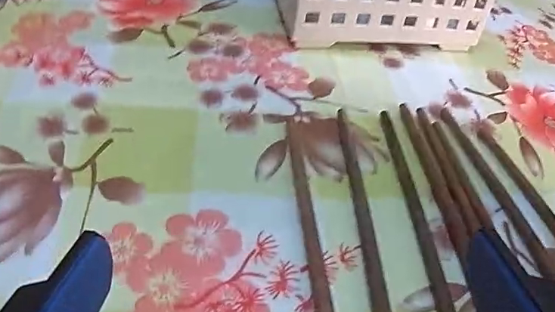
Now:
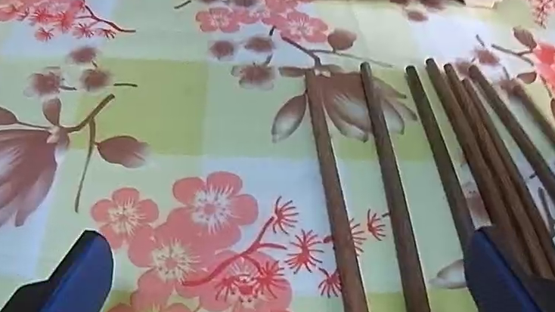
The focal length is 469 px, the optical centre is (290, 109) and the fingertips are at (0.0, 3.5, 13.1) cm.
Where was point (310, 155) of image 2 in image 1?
[289, 194]
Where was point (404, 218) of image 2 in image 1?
[374, 250]
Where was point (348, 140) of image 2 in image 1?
[324, 181]
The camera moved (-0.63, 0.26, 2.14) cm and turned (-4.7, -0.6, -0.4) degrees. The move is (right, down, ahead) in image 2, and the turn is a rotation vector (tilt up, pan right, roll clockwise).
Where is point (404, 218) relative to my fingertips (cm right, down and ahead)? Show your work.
Same point in image 1: (374, 250)
Lens distortion: small
Without the rotation = (374, 250) rotated by (4.7, 0.6, 0.4) degrees = (376, 210)
Shift in x = 376 - 404 = -28 px
Pixels from centre = 376 - 290 = 86 px
Depth = (focal length * move right - pixels from centre * move ahead) / shift = (469 * (-0.63) - 86 * 2.14) / (-28) = (-295.47 - 184.04) / (-28) = -479.51 / (-28) = 17.1 cm
Right of the camera ~ 4.4 cm
Down from the camera ~ 4.2 cm
From the fingertips = (right, down, depth) - fingertips = (4.4, 4.2, 17.1) - (0.0, 3.5, 13.1) = (4.4, 0.7, 4.0) cm
Would the fingertips close on that exact spot? no
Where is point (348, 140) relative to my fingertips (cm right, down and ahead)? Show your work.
Same point in image 1: (324, 181)
Lens distortion: small
Without the rotation = (324, 181) rotated by (4.7, 0.6, 0.4) degrees = (328, 142)
Shift in x = 328 - 348 = -20 px
Pixels from centre = 328 - 290 = 38 px
Depth = (focal length * move right - pixels from centre * move ahead) / shift = (469 * (-0.63) - 38 * 2.14) / (-20) = (-295.47 - 81.32) / (-20) = -376.79 / (-20) = 18.8 cm
Right of the camera = (x - centre x) * depth / focal length = (348 - 290) * 18.8 / 469 = 2.3 cm
Down from the camera = (y - centre y) * depth / focal length = (140 - 109) * 18.8 / 469 = 1.2 cm
From the fingertips = (right, down, depth) - fingertips = (2.3, 1.2, 18.8) - (0.0, 3.5, 13.1) = (2.3, -2.3, 5.7) cm
Would the fingertips close on that exact spot? no
